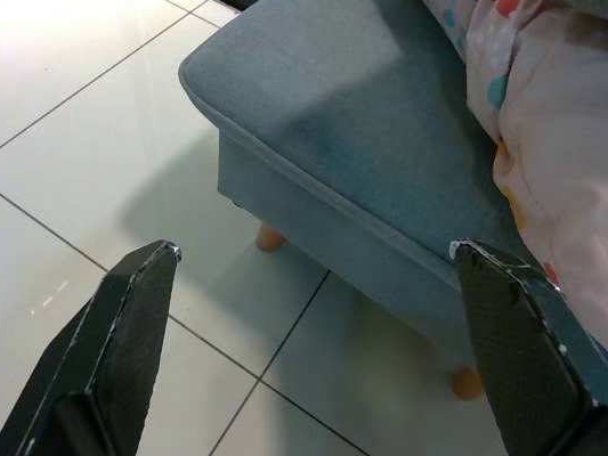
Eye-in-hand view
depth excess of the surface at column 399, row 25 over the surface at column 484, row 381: 14.0 in.
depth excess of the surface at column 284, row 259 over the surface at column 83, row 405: 27.0 in.
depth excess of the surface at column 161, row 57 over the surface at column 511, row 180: 23.6 in.
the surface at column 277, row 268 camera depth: 29.2 in.
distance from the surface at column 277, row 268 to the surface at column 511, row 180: 18.6 in.
